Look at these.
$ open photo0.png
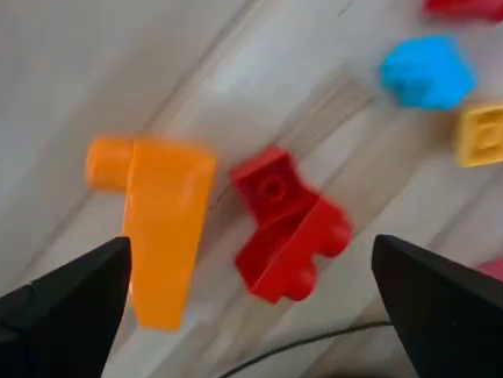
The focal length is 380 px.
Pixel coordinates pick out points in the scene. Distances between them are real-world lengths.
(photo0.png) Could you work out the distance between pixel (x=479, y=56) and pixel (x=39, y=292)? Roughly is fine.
Just about 0.25 meters.
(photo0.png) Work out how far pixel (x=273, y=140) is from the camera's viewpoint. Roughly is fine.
It's 0.21 meters away.
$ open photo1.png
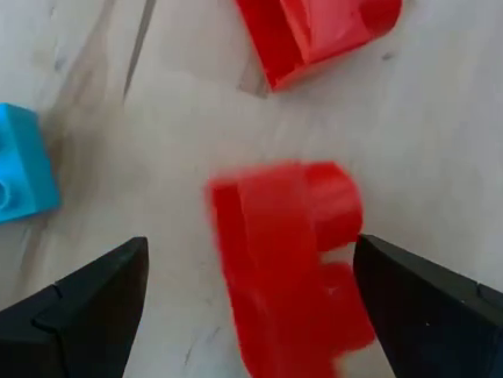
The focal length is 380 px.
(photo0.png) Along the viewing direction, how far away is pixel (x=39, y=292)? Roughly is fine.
It's 0.07 meters away.
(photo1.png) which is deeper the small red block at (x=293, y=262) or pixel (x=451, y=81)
Pixel (x=451, y=81) is farther.
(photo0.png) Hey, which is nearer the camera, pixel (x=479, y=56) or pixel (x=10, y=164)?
Pixel (x=10, y=164), it seems.
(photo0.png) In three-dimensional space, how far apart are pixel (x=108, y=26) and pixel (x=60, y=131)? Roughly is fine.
Best guess: 0.06 meters.
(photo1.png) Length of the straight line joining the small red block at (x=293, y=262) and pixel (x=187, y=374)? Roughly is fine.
Close to 0.07 meters.
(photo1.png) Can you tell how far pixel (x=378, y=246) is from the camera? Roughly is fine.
0.10 meters, roughly.
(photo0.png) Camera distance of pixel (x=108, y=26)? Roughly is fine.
Depth: 0.17 meters.
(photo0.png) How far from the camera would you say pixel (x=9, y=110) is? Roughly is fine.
Its depth is about 0.17 meters.
